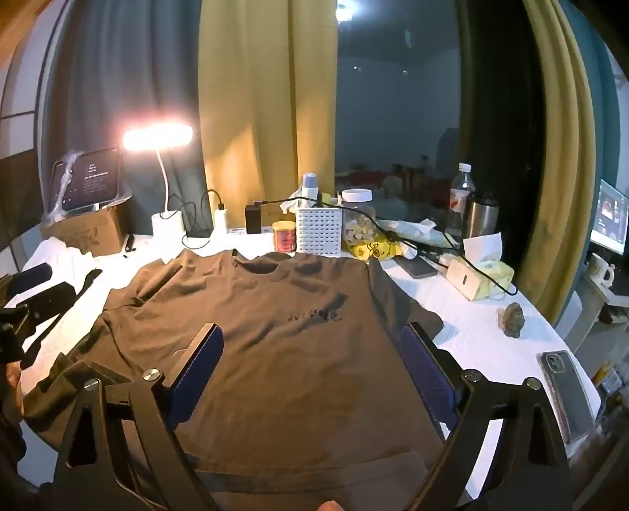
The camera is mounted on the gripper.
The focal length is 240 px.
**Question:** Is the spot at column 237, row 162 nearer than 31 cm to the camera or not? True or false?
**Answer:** false

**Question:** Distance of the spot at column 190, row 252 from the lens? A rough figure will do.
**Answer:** Looks like 49 cm.

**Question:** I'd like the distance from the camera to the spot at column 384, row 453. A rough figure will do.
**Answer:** The camera is 17 cm from the spot at column 384, row 453.

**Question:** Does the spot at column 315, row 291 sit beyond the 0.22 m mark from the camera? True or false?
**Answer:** true

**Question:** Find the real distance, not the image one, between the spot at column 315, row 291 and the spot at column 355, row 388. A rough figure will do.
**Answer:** Roughly 20 cm.

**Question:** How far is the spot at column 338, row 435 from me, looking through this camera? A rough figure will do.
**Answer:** Approximately 19 cm.

